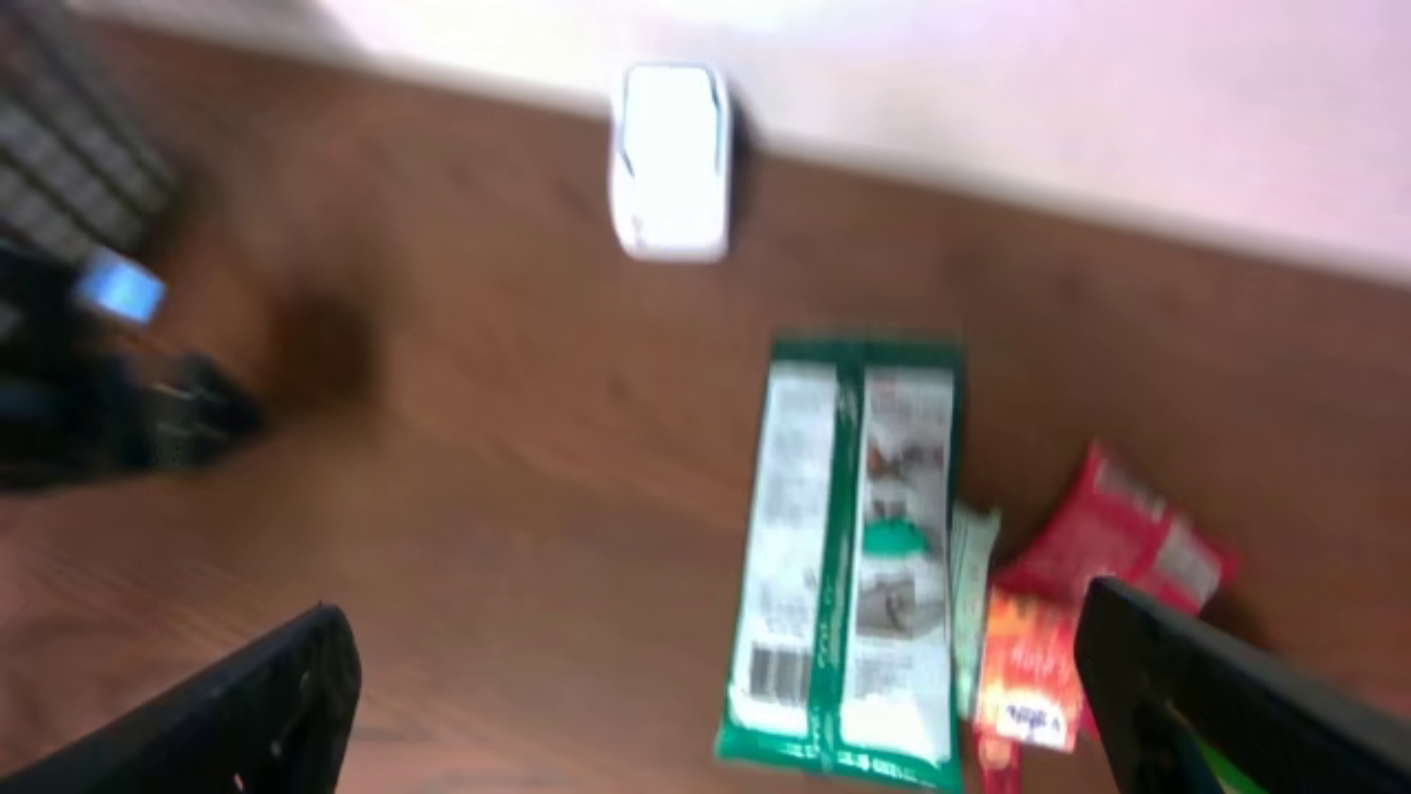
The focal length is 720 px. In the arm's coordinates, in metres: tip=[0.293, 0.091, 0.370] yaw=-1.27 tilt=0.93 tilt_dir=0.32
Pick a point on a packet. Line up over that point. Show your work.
Packet: at (841, 704)
Spot straight below the gripper: (715, 756)
Error right in the picture ≈ 0.074 m
Error up in the picture ≈ 0.026 m
Picture right, in the arm's axes = (cos(yaw), sin(yaw)) = (cos(-1.27), sin(-1.27)) = (0.296, -0.955)
Picture up, in the arm's axes = (-sin(yaw), cos(yaw)) = (0.955, 0.296)
Move = error right × picture right + error up × picture up = 0.074 × (0.296, -0.955) + 0.026 × (0.955, 0.296) = (0.047, -0.063) m
Target = tip + move = (0.293, 0.091) + (0.047, -0.063) = (0.340, 0.028) m
Length of the move = √(0.047² + (-0.063)²) = 0.079 m
Lined up already (within 0.02 m)? 0.079 ≥ 0.02, so no
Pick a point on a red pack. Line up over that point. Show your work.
Red pack: at (1118, 537)
Spot straight below the gripper: (715, 756)
Error right in the picture ≈ 0.257 m
Error up in the picture ≈ 0.123 m
Picture right, in the arm's axes = (cos(yaw), sin(yaw)) = (cos(-1.27), sin(-1.27)) = (0.296, -0.955)
Picture up, in the arm's axes = (-sin(yaw), cos(yaw)) = (0.955, 0.296)
Move = error right × picture right + error up × picture up = 0.257 × (0.296, -0.955) + 0.123 × (0.955, 0.296) = (0.194, -0.209) m
Target = tip + move = (0.293, 0.091) + (0.194, -0.209) = (0.487, -0.118) m
Length of the move = √(0.194² + (-0.209)²) = 0.285 m
Lined up already (within 0.02 m)? 0.285 ≥ 0.02, so no
